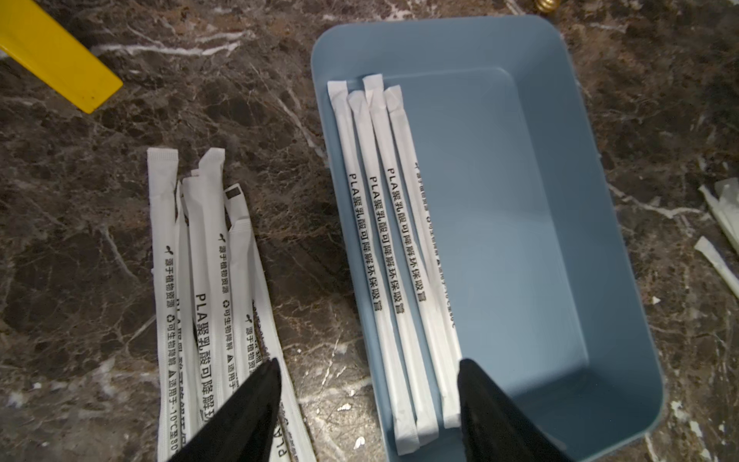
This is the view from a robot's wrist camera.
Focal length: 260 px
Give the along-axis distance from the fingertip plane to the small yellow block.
11 centimeters

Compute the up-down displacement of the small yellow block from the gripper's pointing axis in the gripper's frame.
Up by 9 centimeters

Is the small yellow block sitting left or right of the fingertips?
Left

